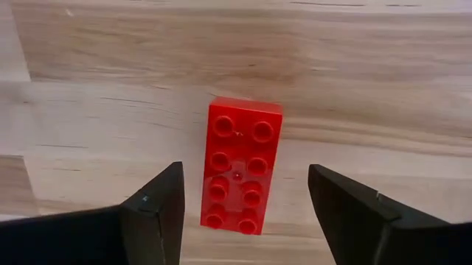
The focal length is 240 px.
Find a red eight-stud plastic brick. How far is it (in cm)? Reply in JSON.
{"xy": [240, 165], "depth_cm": 10.9}
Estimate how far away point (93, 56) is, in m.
0.120
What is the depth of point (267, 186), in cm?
11.2
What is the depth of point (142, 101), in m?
0.125
